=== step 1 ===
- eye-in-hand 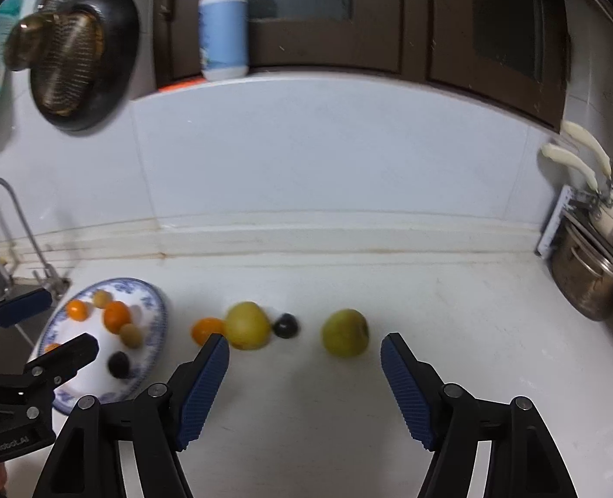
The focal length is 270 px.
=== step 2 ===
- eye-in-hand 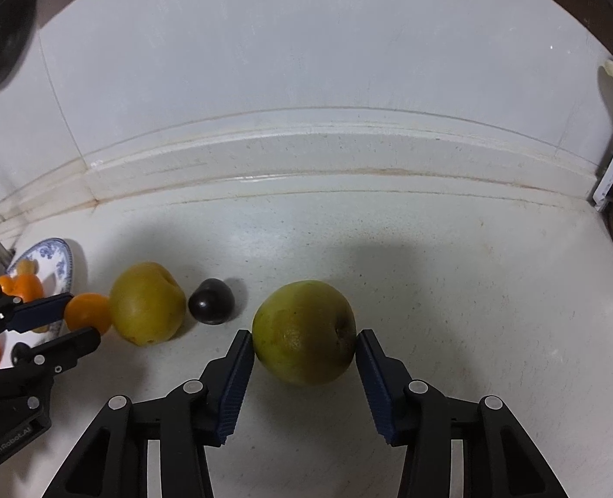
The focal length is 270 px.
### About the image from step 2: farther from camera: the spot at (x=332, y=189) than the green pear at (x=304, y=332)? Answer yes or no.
yes

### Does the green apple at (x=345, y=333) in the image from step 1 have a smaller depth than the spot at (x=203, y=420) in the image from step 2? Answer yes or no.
no

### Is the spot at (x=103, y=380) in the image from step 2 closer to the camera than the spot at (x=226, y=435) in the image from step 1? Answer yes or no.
yes

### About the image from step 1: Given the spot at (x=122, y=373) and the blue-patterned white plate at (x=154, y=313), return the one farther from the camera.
the blue-patterned white plate at (x=154, y=313)

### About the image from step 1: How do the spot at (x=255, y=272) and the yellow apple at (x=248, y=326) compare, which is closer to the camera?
the yellow apple at (x=248, y=326)

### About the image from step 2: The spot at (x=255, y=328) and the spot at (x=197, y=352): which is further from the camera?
the spot at (x=197, y=352)

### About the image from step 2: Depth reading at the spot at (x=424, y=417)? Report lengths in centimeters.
5.9 centimeters

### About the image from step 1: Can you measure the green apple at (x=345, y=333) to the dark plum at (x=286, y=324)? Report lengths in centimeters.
6.5 centimeters

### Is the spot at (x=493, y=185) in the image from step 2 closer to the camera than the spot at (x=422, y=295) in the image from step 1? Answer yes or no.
yes

